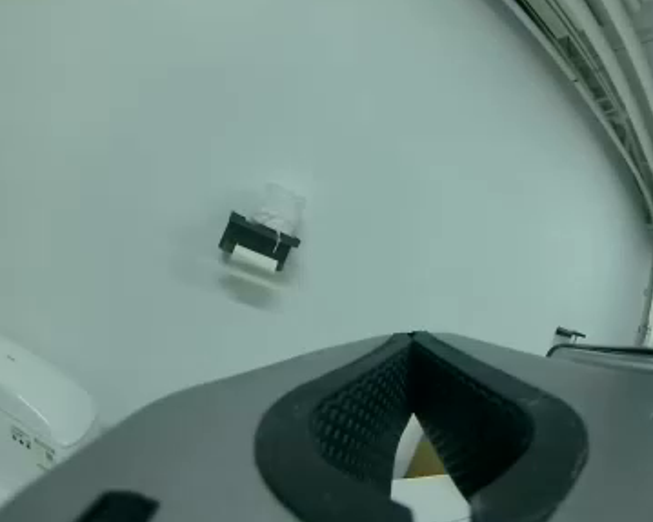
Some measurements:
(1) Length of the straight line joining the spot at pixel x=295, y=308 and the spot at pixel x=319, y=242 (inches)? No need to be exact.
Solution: It's about 7 in.
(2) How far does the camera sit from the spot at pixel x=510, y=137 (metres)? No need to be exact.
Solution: The spot at pixel x=510, y=137 sits about 0.90 m away.
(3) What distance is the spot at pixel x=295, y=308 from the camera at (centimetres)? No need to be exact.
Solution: Its depth is about 76 cm.
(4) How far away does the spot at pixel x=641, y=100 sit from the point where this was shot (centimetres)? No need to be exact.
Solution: Around 79 cm.
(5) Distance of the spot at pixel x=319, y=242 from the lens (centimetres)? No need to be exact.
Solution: Estimated at 75 cm.
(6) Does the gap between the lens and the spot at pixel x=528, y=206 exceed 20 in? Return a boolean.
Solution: true
